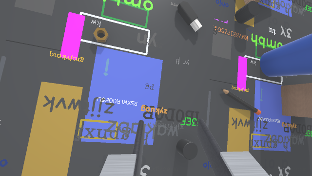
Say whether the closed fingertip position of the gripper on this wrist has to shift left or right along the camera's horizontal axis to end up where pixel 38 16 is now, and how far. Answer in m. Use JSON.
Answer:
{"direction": "left", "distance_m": 0.155}

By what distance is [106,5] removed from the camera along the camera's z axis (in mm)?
213

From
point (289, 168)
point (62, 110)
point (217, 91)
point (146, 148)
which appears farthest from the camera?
point (289, 168)

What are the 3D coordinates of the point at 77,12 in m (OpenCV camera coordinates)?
(-0.103, -0.098, 0.201)

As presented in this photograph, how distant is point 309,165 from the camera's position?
0.304 meters

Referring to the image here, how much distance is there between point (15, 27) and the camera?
0.590ft

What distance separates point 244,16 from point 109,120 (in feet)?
0.912

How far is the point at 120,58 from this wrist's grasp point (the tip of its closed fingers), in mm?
136

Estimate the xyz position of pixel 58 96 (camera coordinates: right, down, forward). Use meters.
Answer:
(-0.119, 0.010, 0.187)

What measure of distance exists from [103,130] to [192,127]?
0.131 m

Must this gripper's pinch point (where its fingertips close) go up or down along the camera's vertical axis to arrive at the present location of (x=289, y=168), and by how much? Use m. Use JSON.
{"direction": "down", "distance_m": 0.122}

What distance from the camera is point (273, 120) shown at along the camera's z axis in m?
0.286

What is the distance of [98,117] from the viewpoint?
198 millimetres

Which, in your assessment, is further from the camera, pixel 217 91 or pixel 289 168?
pixel 289 168

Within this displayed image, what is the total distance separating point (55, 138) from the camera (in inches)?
7.17

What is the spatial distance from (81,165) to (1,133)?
93 mm

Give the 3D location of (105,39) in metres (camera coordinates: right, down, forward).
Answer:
(-0.067, -0.063, 0.201)

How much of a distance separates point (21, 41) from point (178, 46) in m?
0.204

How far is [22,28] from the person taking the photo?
0.597 ft

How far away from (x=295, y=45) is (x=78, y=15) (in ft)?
1.033

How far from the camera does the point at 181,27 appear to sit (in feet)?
0.804

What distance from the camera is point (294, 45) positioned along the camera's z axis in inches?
9.21

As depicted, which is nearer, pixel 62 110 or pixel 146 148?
pixel 62 110

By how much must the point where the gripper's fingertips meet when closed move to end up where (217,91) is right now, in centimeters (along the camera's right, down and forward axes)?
(9.3, -2.4, 14.2)

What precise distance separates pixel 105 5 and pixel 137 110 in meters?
0.151

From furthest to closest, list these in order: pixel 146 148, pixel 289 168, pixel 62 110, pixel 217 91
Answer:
pixel 289 168
pixel 217 91
pixel 146 148
pixel 62 110

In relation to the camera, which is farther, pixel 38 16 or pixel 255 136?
pixel 255 136
